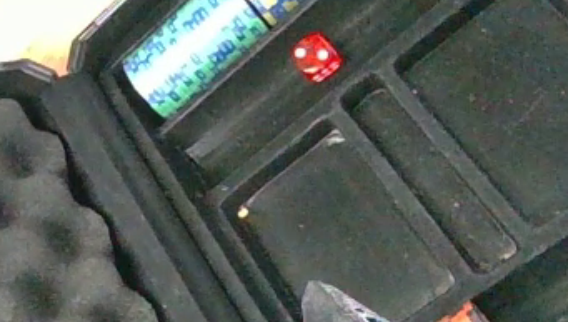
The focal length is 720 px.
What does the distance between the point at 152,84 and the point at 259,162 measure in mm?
67

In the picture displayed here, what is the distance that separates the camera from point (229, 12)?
1.152 feet

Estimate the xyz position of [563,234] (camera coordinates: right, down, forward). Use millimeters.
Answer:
(105, 29, 300)

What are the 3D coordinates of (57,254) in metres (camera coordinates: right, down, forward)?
(-0.104, 0.043, 0.316)

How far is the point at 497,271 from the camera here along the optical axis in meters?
0.305

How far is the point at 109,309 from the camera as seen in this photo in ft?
1.017

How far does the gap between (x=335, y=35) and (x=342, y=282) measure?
119 millimetres

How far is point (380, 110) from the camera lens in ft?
1.154

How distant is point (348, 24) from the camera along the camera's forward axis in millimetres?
366

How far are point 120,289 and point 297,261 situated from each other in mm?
87

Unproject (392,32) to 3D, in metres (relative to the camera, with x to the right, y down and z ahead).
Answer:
(0.049, -0.060, 0.359)

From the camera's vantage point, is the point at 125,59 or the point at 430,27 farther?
the point at 125,59

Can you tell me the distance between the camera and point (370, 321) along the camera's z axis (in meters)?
0.119

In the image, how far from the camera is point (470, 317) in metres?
0.289

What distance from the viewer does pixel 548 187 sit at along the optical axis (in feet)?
1.055

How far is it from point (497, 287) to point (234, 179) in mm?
126

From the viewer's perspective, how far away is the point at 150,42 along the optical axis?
361 millimetres

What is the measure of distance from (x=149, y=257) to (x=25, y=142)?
9.3 centimetres

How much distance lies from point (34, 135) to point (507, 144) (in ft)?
0.728
